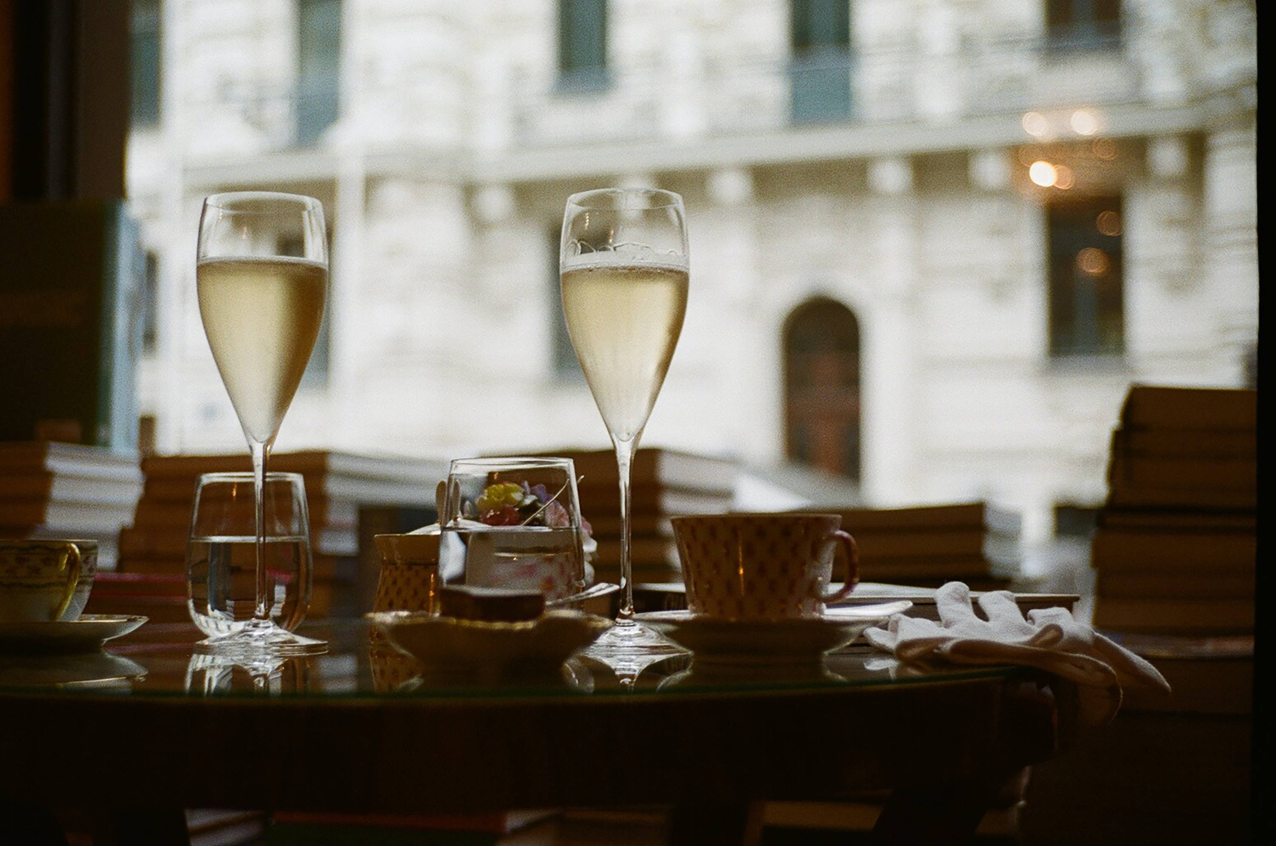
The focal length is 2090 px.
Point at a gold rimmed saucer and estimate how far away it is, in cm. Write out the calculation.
Location: (489, 638)
Edge pixels: (387, 638), (596, 638)
Size in the image = 596 - 387 = 209 px
Physical size ≈ 9.4 cm
Distance from the camera = focal length × physical size / size in the image = 2090 × 9.4 / 209 = 94.0 cm
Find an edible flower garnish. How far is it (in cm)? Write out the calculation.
Location: (525, 507)
Edge pixels: (476, 499), (588, 523)
Size in the image = √((588 - 476)² + (523 - 499)²) = 115 px
Physical size ≈ 6.0 cm
Distance from the camera = focal length × physical size / size in the image = 2090 × 6.0 / 115 = 109.0 cm
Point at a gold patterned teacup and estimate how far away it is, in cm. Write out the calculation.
Location: (762, 564)
Edge pixels: (682, 563), (859, 564)
Size in the image = √((859 - 682)² + (564 - 563)²) = 177 px
Physical size ≈ 8.9 cm
Distance from the camera = focal length × physical size / size in the image = 2090 × 8.9 / 177 = 105.1 cm
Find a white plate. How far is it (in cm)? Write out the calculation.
Location: (770, 633)
Edge pixels: (637, 618), (910, 605)
Size in the image = √((910 - 637)² + (618 - 605)²) = 273 px
Physical size ≈ 13.1 cm
Distance from the camera = focal length × physical size / size in the image = 2090 × 13.1 / 273 = 100.3 cm
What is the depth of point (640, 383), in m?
1.274
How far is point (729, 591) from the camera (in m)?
1.047
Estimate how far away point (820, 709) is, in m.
0.879
